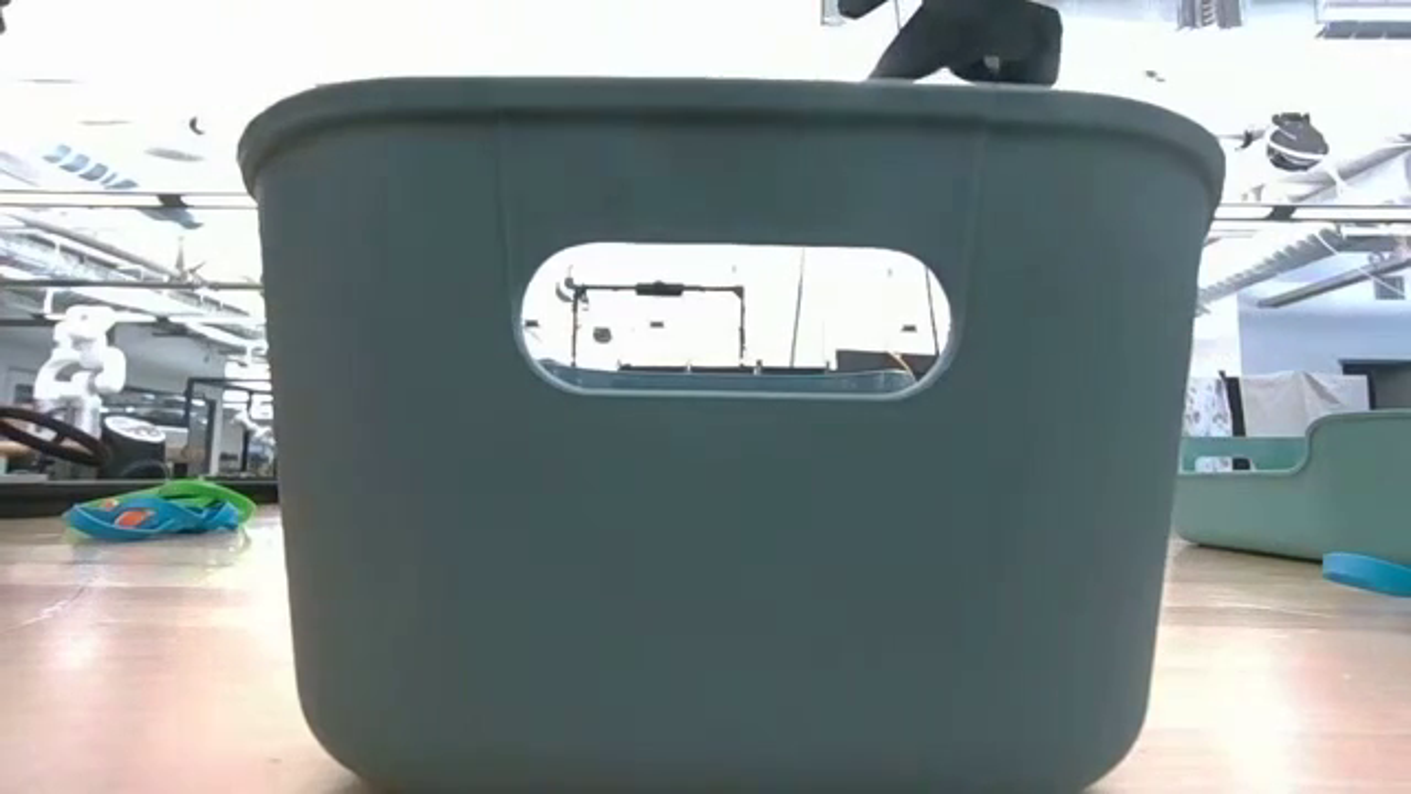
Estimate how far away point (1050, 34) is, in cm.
33.6
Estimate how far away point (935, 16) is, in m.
0.326
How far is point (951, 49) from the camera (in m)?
0.316
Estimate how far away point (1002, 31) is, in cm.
31.9
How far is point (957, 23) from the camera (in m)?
0.319
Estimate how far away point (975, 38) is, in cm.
31.6
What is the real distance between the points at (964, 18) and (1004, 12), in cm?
1.6
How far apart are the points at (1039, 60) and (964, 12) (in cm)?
5.0
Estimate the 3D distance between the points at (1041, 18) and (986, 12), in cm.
4.6
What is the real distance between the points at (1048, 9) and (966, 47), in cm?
5.9
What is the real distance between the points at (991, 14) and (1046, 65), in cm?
5.3
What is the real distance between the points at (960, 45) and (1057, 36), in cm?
6.3
